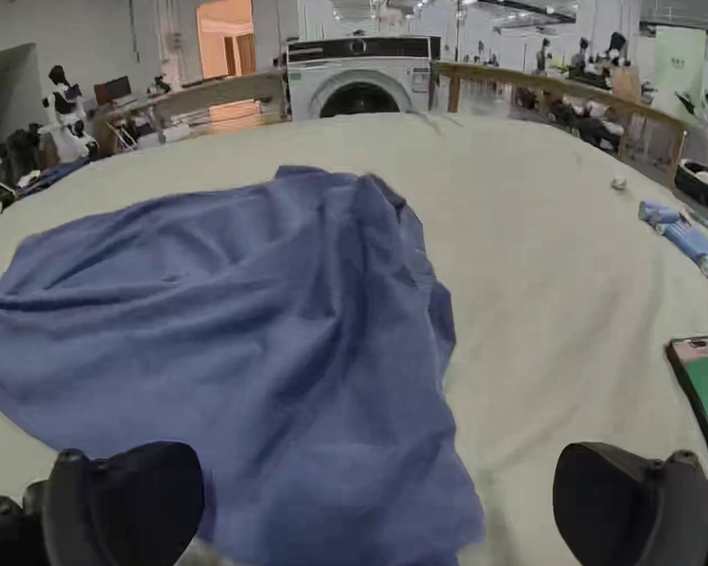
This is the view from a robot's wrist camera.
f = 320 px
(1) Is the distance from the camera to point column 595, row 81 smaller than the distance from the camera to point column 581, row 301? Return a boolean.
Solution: false
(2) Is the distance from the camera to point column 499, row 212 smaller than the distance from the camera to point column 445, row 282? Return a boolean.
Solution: false
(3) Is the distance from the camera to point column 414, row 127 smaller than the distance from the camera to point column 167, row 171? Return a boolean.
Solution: false
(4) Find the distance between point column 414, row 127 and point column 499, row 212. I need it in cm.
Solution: 45.3
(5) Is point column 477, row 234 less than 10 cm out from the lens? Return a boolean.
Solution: false
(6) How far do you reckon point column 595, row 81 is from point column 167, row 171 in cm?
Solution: 219.0
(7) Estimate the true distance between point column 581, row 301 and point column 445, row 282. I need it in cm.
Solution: 11.4
